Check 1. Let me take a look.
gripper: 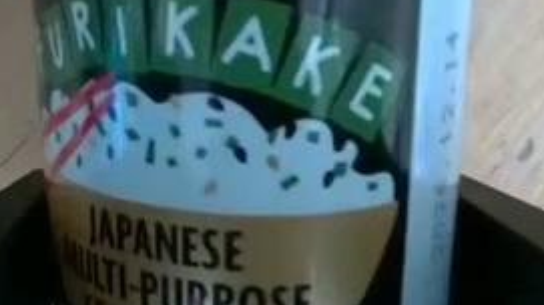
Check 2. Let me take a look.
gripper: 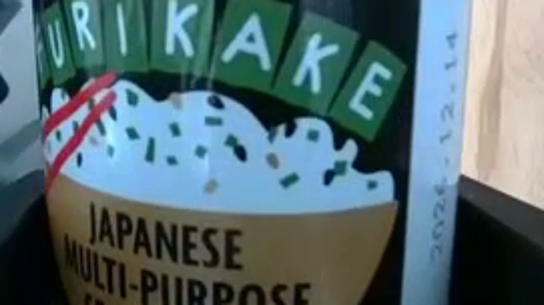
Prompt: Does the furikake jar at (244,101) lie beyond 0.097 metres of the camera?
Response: Nope

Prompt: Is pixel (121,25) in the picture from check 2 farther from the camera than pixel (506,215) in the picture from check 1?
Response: Nope

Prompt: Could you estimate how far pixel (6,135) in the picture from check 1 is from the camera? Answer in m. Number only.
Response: 0.113

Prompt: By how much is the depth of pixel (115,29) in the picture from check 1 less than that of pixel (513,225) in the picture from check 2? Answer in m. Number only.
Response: 0.021

